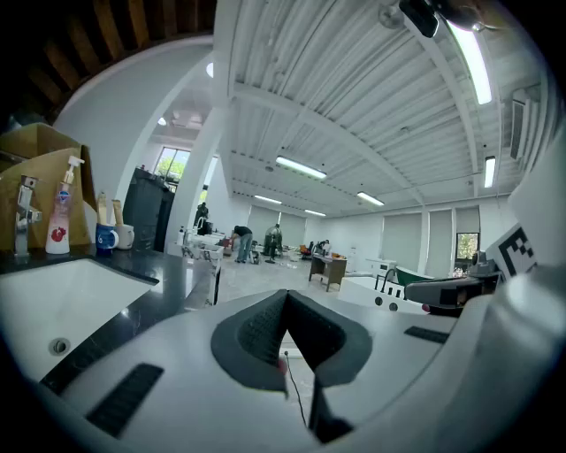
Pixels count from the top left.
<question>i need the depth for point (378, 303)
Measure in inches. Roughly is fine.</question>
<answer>Roughly 49 in.</answer>
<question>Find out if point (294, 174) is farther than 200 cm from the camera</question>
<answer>yes</answer>
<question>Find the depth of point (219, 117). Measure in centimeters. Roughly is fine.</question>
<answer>Around 144 cm.</answer>
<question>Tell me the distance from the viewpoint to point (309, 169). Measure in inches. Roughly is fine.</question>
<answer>I'd estimate 105 in.</answer>
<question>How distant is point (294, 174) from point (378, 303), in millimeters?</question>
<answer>About 3449 mm.</answer>
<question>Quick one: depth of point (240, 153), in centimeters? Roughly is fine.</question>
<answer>Depth: 304 cm.</answer>
